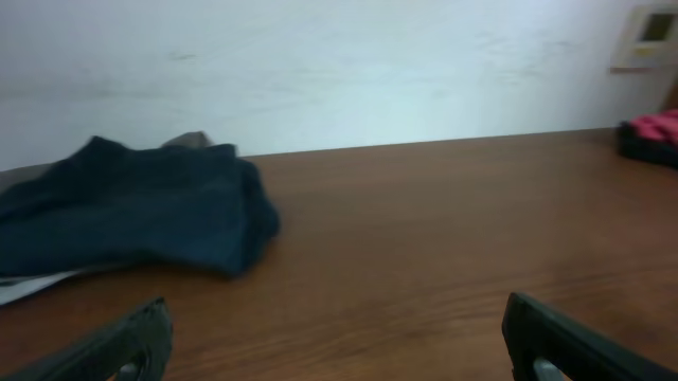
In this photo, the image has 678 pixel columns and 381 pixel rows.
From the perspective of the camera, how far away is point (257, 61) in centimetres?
54.4

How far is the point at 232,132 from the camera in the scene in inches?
22.99

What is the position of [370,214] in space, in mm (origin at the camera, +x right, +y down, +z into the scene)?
(42, 31, 466)

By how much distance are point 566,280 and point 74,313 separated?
0.484 meters

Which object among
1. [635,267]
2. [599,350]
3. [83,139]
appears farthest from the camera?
[83,139]

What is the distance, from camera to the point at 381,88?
62.2 centimetres

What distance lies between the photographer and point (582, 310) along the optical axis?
329 millimetres

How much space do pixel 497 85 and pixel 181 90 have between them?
1.919 feet

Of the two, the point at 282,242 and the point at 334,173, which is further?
the point at 334,173

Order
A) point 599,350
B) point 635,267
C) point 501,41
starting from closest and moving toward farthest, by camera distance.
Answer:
point 599,350 < point 635,267 < point 501,41

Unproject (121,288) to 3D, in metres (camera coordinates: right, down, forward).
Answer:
(-0.214, 0.096, 0.335)

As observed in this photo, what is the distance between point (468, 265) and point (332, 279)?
0.505 ft

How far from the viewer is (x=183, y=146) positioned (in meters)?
0.509

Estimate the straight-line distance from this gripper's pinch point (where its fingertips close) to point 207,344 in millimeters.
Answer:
239

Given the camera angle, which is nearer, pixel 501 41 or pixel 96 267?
pixel 96 267

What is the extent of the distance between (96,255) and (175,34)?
34.5 centimetres

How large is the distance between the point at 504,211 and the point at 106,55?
1.991 ft

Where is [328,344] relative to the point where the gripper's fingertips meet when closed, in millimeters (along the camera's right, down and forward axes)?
(-8, 96, 194)

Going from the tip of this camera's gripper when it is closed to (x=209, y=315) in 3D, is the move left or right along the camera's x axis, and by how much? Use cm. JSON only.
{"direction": "left", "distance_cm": 11.7}

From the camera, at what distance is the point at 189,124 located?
559 mm

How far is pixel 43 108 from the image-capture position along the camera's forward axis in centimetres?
49.4

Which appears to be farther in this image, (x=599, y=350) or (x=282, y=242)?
(x=282, y=242)

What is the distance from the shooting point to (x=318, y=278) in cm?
35.6

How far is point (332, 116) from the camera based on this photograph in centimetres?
62.0

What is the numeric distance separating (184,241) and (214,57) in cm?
32.7

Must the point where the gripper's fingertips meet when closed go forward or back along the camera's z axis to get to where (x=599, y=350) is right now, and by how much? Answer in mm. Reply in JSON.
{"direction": "back", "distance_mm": 33}

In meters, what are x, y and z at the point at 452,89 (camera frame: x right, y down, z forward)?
(0.219, -0.196, 0.662)
